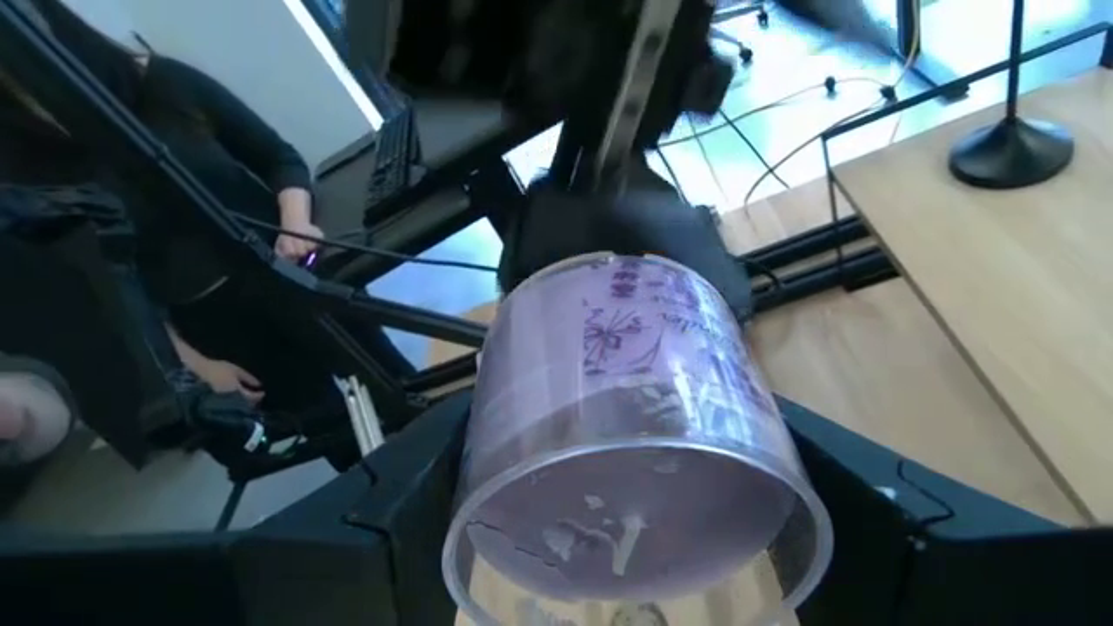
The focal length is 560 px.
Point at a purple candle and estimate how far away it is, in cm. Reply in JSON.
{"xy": [635, 487], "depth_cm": 8.0}
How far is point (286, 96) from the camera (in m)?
3.067
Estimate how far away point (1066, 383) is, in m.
0.279
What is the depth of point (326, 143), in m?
3.265
